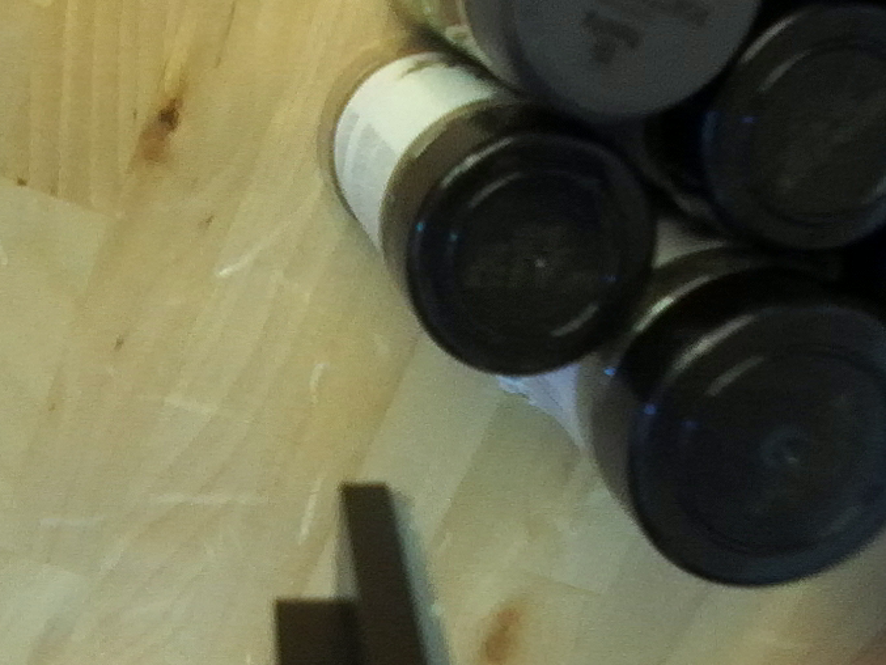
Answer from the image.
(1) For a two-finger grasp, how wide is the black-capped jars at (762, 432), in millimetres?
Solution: 58
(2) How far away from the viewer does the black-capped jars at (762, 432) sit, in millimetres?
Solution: 234
